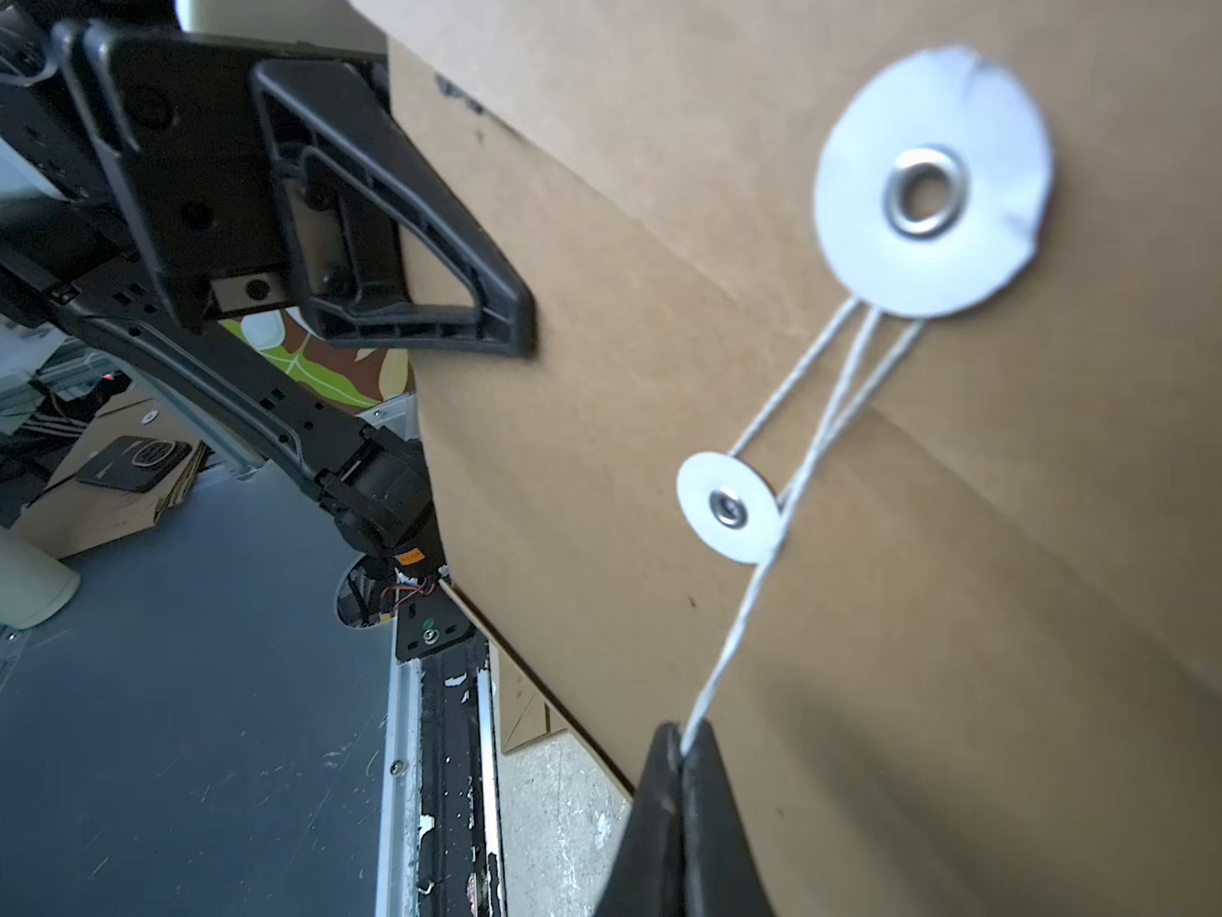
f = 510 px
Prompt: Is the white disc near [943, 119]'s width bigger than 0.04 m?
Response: no

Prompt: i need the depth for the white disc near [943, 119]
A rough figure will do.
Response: roughly 0.05 m

